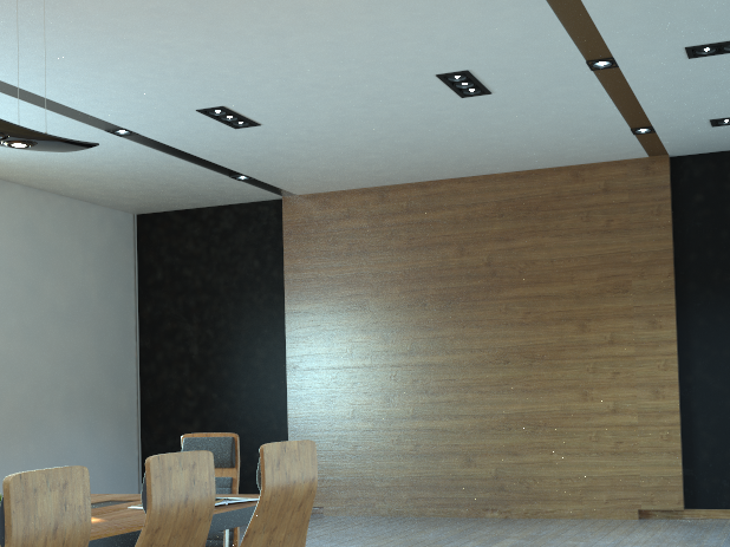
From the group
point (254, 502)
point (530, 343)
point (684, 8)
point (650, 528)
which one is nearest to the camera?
point (254, 502)

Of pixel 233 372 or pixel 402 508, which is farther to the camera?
pixel 233 372

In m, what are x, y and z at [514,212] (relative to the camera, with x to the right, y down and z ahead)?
(1.61, -0.66, 11.29)

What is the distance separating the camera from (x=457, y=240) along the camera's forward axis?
11511mm

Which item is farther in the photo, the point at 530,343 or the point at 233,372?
the point at 233,372

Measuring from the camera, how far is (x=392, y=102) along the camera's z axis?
8659 mm

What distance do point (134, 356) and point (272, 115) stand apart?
16.9 ft

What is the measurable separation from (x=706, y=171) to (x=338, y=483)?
522cm

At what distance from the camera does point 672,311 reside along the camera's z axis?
1052 centimetres

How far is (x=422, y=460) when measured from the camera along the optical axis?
11401 millimetres

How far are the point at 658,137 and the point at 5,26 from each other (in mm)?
5989

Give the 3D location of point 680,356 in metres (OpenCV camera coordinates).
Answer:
(3.23, 0.84, 10.54)

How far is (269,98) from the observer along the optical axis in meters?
8.50

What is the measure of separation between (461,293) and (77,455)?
4718 millimetres

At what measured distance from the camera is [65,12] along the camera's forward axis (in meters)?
6.62

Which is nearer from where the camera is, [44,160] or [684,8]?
[684,8]

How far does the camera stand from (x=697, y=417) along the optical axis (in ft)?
34.2

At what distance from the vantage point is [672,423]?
10400mm

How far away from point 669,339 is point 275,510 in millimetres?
7110

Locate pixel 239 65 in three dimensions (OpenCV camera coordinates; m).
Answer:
(-0.90, -1.48, 7.67)

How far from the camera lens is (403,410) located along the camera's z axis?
1155 cm

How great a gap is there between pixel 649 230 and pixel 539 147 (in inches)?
59.7

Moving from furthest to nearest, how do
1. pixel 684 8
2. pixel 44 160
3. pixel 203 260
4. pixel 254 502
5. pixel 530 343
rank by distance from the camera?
pixel 203 260 > pixel 530 343 > pixel 44 160 > pixel 684 8 > pixel 254 502
